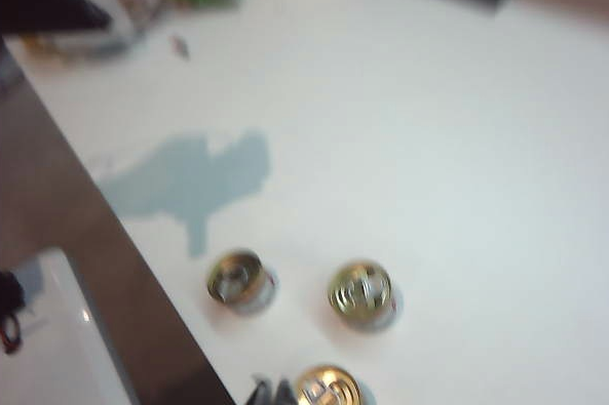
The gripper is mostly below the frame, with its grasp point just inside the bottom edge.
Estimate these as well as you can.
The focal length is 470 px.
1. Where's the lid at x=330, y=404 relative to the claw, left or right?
right
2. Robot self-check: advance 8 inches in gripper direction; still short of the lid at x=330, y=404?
no
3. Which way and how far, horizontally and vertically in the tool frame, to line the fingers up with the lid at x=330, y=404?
0.5 inches right; 8.5 inches down
